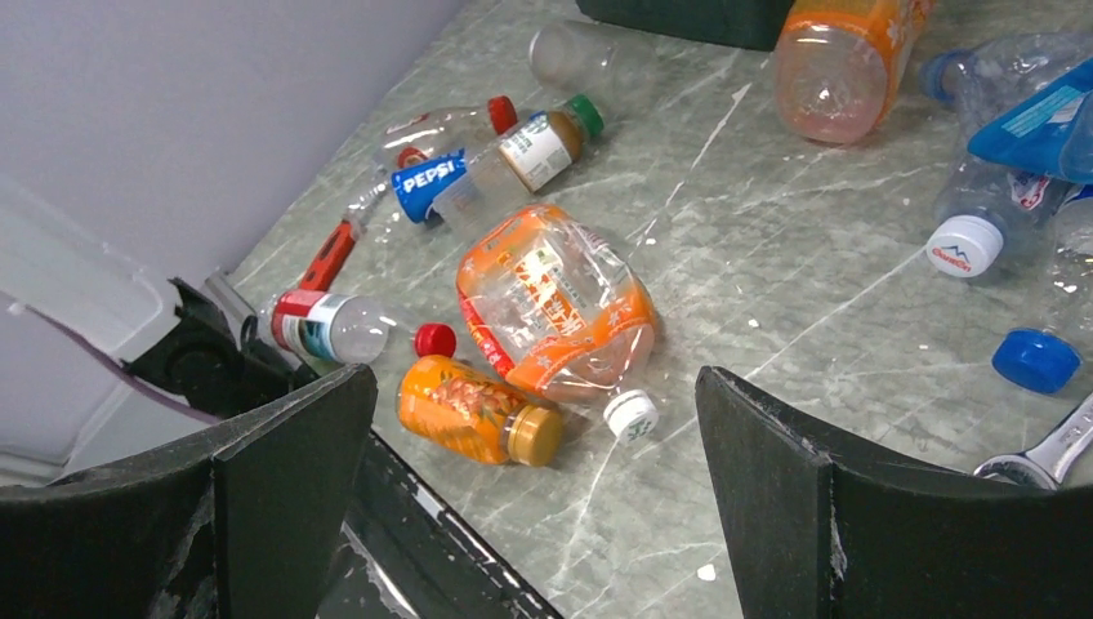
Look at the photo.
The arm must reach the white cap near (x=966, y=244), starting from the small orange bottle near (x=460, y=409); which direction across the image is that, left or right?
1. right
2. left
=> 1
Suppose the image is mirrored top-to-bottom; is the white cap near (x=966, y=244) then positioned higher in it than the small orange bottle near (x=460, y=409)?
1. no
2. yes
=> 1
Suppose the frame gets spun around a half turn. Would the white cap near (x=966, y=244) then be to the right or left of the small orange bottle near (x=460, y=409)?
1. right
2. left
=> 2
If the camera pans steadily, which direction, left or right, keeps the blue cap near (x=1038, y=361) in view the longest?
1. right
2. left
=> 1
